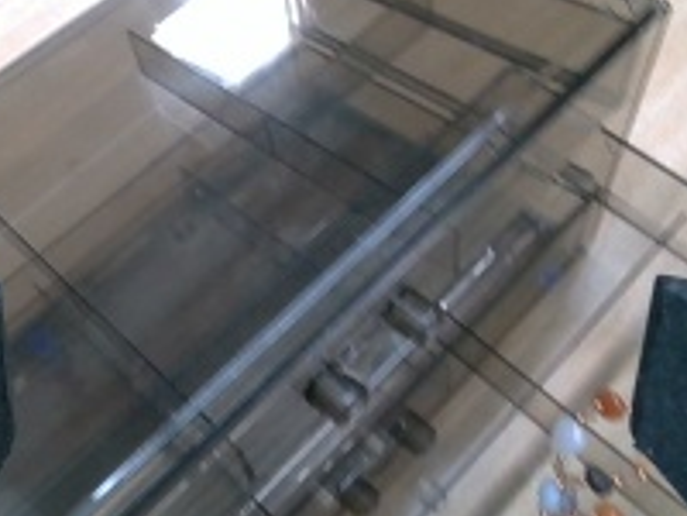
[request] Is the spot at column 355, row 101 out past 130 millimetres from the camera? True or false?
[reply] True.
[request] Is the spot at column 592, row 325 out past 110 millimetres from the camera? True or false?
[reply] True.
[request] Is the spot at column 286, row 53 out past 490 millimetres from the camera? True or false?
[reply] False.
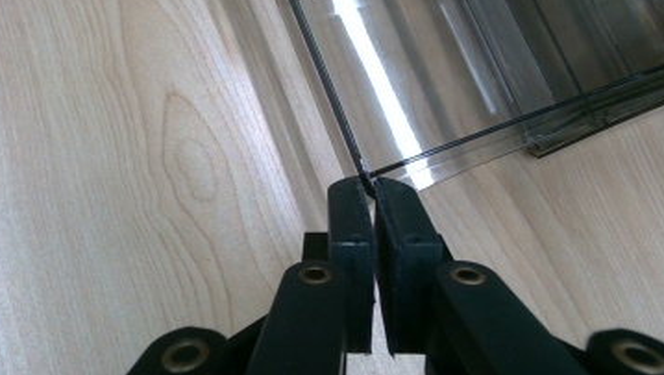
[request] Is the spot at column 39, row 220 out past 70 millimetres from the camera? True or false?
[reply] True.
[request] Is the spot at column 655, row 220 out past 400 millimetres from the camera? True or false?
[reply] False.
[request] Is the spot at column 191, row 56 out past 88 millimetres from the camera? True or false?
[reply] True.
